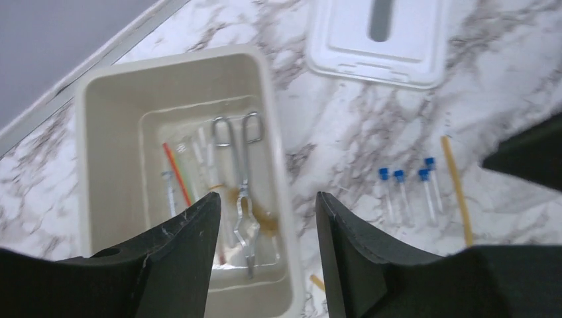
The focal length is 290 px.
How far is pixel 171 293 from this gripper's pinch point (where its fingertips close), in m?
0.075

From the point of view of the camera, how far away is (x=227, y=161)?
0.429 meters

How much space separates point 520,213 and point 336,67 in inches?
13.50

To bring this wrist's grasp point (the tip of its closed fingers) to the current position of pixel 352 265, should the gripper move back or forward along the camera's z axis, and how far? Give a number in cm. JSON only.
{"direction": "back", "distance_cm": 7.1}

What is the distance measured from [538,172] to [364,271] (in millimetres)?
261

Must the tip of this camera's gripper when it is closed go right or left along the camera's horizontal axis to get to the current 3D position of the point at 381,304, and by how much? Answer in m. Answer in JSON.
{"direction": "right", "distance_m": 0.028}

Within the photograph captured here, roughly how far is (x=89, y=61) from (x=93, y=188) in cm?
29.3

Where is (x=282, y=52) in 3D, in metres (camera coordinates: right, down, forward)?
(-0.002, -0.176, 0.460)

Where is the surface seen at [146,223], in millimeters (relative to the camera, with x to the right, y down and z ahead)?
(-185, 82, 384)

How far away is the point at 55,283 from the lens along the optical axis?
43 millimetres

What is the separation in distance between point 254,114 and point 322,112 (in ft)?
0.340

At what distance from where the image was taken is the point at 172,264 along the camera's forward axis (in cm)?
8.1

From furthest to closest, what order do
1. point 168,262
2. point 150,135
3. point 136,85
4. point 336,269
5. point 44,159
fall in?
point 44,159
point 150,135
point 136,85
point 336,269
point 168,262

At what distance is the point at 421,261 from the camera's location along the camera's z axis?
0.061m

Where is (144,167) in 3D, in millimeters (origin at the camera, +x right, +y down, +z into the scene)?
(-194, 7, 399)

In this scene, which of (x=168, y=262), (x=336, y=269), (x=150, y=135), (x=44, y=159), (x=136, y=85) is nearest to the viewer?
(x=168, y=262)

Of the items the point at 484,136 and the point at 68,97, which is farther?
the point at 68,97

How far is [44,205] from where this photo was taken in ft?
1.438

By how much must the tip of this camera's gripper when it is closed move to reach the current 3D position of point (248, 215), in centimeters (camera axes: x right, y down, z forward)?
(-4.2, 5.6, 25.7)

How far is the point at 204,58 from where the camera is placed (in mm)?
305

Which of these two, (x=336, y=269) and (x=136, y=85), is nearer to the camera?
(x=336, y=269)

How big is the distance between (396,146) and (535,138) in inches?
7.93

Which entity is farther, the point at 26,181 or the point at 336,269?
the point at 26,181

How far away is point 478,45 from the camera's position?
17.71 inches

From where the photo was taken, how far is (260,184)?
1.389 feet

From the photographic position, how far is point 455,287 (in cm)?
3.9

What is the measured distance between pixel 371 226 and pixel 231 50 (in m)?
0.265
